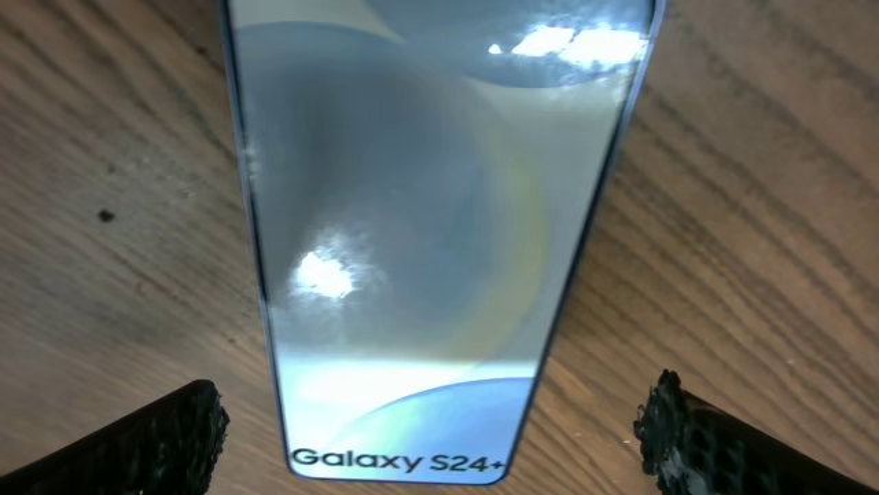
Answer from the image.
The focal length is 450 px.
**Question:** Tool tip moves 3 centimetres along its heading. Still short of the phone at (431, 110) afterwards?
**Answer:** no

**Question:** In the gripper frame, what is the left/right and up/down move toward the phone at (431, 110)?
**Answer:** left by 0.1 centimetres, up by 5.8 centimetres

